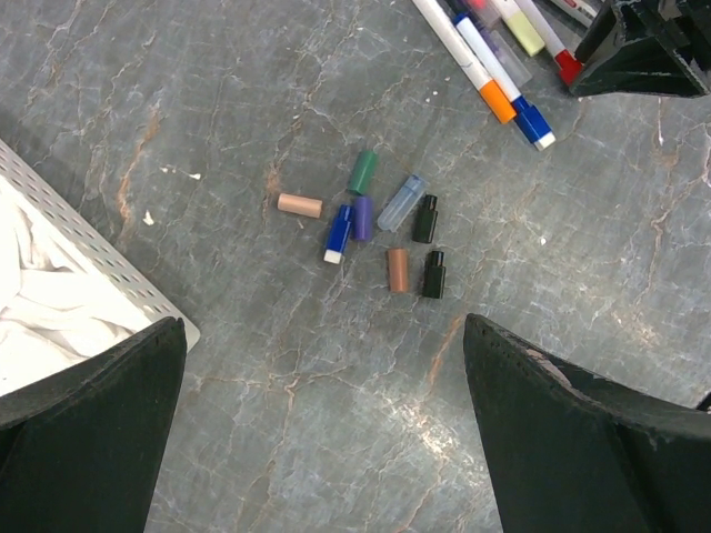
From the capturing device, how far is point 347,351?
13.76 inches

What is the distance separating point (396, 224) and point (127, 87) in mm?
225

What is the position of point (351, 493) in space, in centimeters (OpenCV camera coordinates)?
(-0.3, 16.6, 34.9)

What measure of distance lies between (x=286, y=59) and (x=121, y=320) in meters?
0.217

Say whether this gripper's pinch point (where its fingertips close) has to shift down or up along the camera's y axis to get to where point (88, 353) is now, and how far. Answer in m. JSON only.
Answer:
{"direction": "down", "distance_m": 0.035}

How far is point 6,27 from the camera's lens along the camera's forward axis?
347mm

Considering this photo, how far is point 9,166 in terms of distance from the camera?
0.997 feet

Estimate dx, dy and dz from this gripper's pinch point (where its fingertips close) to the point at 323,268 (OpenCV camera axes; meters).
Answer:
(-0.013, -0.018, 0.201)

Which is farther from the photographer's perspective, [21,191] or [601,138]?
[601,138]

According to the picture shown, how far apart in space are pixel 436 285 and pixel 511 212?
0.077m

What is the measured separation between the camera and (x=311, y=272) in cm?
34.9

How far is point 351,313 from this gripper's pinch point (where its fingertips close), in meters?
0.202

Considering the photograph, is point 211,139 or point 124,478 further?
point 211,139

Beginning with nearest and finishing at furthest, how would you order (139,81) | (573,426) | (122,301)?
1. (573,426)
2. (122,301)
3. (139,81)

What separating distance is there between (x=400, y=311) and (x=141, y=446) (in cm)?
25.5

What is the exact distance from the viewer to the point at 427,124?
35.1cm

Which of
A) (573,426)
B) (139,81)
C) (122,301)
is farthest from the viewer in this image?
(139,81)

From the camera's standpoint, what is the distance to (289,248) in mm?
349

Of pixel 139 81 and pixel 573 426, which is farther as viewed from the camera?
pixel 139 81

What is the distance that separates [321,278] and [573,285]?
181mm

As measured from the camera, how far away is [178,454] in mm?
347

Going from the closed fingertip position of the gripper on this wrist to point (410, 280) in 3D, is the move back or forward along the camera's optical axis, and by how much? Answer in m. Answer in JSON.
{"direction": "forward", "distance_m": 0.201}

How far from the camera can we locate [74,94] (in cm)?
34.7

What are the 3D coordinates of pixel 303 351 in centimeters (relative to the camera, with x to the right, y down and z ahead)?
(-3.8, 6.2, 34.9)

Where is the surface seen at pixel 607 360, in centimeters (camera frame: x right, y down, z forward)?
(18.0, 6.8, 35.3)

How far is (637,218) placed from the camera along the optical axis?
353 mm

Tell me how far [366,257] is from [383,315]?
0.045 meters
